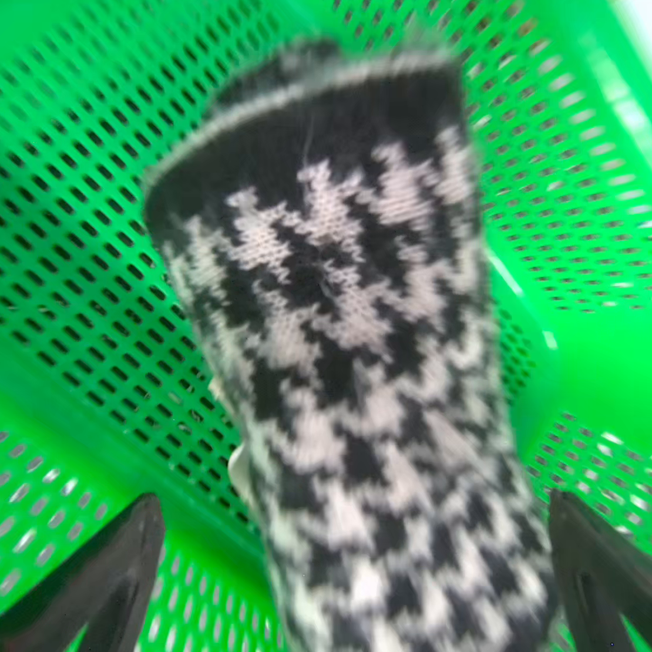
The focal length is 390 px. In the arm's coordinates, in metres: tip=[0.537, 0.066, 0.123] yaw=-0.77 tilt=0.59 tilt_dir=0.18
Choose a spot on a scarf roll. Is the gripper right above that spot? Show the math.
Scarf roll: pixel (344, 313)
Going straight down, the gripper lands at: (337, 482)
Offset right in the picture ~ 0.001 m
Offset up in the picture ~ 0.045 m
Picture right, in the arm's axes = (cos(yaw), sin(yaw)) = (cos(-0.77), sin(-0.77)) = (0.718, -0.696)
Picture up, in the arm's axes = (-sin(yaw), cos(yaw)) = (0.696, 0.718)
Move = offset right * picture right + offset up * picture up = 0.001 * (0.718, -0.696) + 0.045 * (0.696, 0.718) = (0.032, 0.032) m
Target = tip + move = (0.537, 0.066) + (0.032, 0.032) = (0.569, 0.098) m
Length of the move = sqrt(0.032**2 + 0.032**2) = 0.045 m
Lined up (within 0.02 m)? 0.045 >= 0.02, so no
